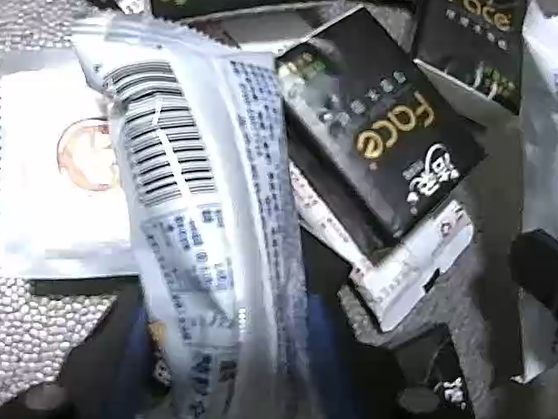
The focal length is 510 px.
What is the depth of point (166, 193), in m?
0.099
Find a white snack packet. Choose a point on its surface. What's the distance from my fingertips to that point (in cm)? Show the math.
Where the fingertips would meet: at (226, 300), depth ~ 13.1 cm
White snack packet: at (196, 107), depth ~ 10.5 cm
Forward = object depth - fingertip depth = 10.5 - 13.1 = -2.6 cm
Right of the fingertips ~ -0.6 cm
Down from the fingertips ~ -4.7 cm
Distance = sqrt(forward**2 + right**2 + down**2) = sqrt((-2.6)**2 + (-0.6)**2 + (-4.7)**2) = 5.4 cm
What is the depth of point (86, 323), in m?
0.143
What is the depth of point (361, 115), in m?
0.138
